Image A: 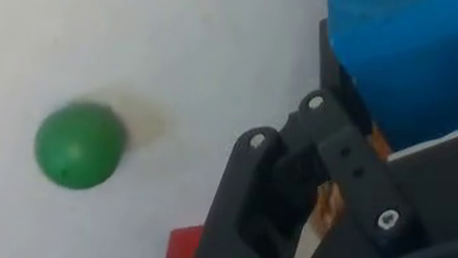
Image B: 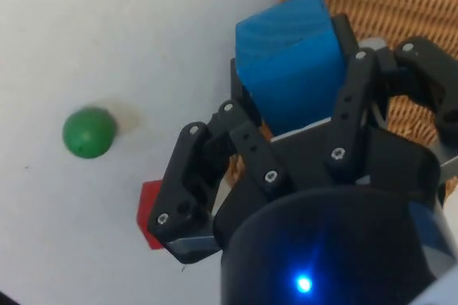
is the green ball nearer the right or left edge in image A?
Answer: left
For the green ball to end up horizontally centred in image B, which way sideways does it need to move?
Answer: right
